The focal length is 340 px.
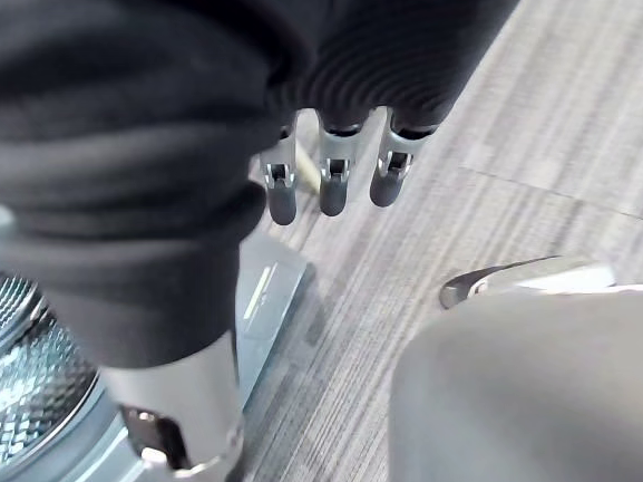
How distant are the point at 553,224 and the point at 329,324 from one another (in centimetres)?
40.3

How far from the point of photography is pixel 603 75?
540mm

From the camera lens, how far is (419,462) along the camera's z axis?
0.176 metres

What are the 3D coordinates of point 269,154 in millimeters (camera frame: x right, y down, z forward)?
(-23, -38, 153)

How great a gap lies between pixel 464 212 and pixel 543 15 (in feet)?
1.246

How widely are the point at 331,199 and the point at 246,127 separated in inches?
5.68

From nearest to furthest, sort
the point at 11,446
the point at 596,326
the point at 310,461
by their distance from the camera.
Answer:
the point at 596,326 → the point at 11,446 → the point at 310,461

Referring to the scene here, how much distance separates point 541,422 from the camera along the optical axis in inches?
5.31

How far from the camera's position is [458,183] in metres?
0.592

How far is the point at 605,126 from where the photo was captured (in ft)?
1.711

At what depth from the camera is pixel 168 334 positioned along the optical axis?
2.07 inches

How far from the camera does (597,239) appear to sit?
49.0 cm

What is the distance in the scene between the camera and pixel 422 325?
0.559 metres

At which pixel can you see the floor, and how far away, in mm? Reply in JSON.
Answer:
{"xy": [555, 119], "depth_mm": 554}

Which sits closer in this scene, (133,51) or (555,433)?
(133,51)

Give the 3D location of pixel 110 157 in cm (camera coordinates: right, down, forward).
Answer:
(-2.6, -1.0, 4.2)

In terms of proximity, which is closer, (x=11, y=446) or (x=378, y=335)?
(x=11, y=446)

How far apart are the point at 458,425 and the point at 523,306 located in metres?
0.073
